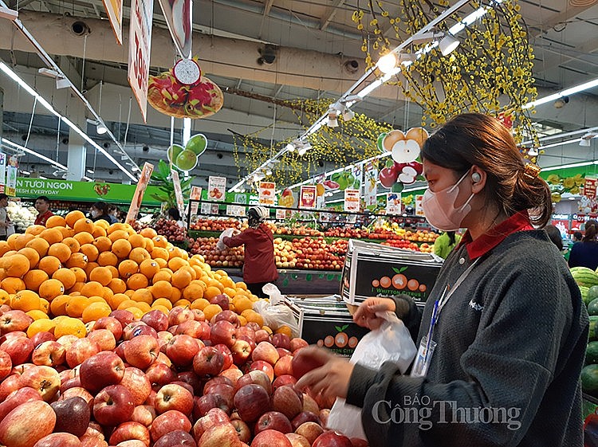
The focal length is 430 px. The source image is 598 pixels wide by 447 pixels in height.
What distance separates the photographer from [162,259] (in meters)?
2.80

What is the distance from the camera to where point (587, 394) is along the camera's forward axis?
215 cm

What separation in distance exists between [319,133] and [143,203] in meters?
6.55

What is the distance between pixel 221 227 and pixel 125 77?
10350 mm

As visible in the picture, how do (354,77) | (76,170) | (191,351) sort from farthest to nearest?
(76,170)
(354,77)
(191,351)

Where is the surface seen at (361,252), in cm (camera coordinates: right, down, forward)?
(39, 18, 265)

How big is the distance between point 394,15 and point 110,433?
9524 millimetres

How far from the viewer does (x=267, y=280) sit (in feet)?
19.7

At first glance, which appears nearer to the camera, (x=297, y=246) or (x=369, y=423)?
(x=369, y=423)

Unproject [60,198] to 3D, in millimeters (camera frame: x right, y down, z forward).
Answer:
(-7601, -787, 13602)

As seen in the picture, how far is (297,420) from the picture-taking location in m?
1.44

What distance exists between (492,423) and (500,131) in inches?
31.5

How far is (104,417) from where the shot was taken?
1.30 metres

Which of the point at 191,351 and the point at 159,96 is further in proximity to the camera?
the point at 159,96

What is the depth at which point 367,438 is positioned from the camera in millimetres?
1081

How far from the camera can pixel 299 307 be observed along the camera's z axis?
2473mm

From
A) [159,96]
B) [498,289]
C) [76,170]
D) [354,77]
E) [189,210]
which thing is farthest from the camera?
[76,170]

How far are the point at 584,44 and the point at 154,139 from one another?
2101 cm

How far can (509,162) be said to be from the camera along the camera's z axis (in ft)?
4.04

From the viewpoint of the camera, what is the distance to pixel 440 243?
225 inches

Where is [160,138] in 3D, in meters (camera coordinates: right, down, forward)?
(-7.75, -4.78, 23.95)

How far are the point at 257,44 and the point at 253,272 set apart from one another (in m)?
6.30

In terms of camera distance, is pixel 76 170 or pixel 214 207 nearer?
pixel 214 207
